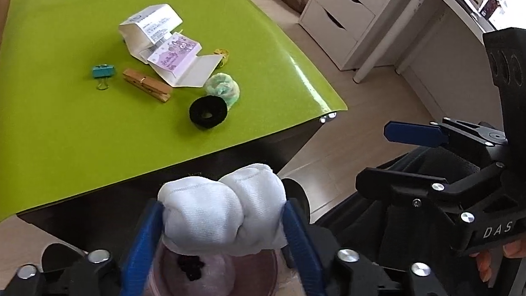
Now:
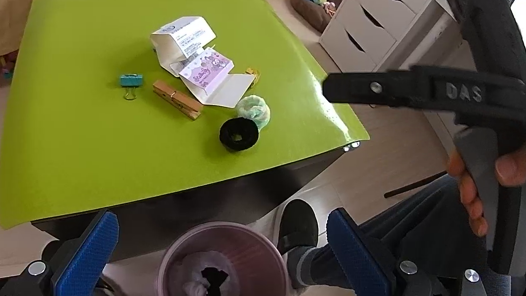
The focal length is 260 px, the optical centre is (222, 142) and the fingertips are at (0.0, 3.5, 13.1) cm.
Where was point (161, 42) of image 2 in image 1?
[129, 32]
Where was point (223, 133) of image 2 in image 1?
[192, 112]
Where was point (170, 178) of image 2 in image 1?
[145, 159]
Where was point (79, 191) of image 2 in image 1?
[59, 180]
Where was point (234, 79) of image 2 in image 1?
[203, 60]
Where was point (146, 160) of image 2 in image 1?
[121, 144]
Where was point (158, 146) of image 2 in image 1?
[131, 131]
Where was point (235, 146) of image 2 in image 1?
[206, 124]
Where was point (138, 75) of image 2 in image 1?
[109, 65]
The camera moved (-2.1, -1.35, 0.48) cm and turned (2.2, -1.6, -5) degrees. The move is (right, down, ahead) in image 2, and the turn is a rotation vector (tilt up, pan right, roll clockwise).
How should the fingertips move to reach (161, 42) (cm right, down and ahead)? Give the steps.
In image 1: (129, 32)
Lens distortion: too large to triangulate
Depth by eye ≈ 27.3 cm
Right of the camera ≈ -6.9 cm
Down from the camera ≈ -11.3 cm
Offset = (right, down, depth) - fingertips = (-6.9, -11.3, 27.3) - (0.0, 3.5, 13.1) = (-6.9, -14.8, 14.2) cm
Between the fingers? no
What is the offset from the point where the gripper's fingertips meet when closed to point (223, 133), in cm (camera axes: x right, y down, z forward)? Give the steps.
In image 1: (192, 112)
Lens distortion: small
Corrected for the turn = (192, 112) rotated by (-2.2, 1.6, 5) degrees = (202, 120)
Parallax in x = 202 - 223 = -21 px
Pixels from centre = 202 - 222 = -20 px
Depth = (focal length * move right - pixels from centre * move ahead) / parallax = (260 * (-2.1) - (-20) * 0.48) / (-21) = (-546 - (-9.6)) / (-21) = -536.4 / (-21) = 25.5 cm
Right of the camera = (x - centre x) * depth / focal length = (223 - 222) * 25.5 / 260 = 0.1 cm
Down from the camera = (y - centre y) * depth / focal length = (133 - 142) * 25.5 / 260 = -0.9 cm
Offset = (right, down, depth) - fingertips = (0.1, -0.9, 25.5) - (0.0, 3.5, 13.1) = (0.1, -4.4, 12.4) cm
Between the fingers? no
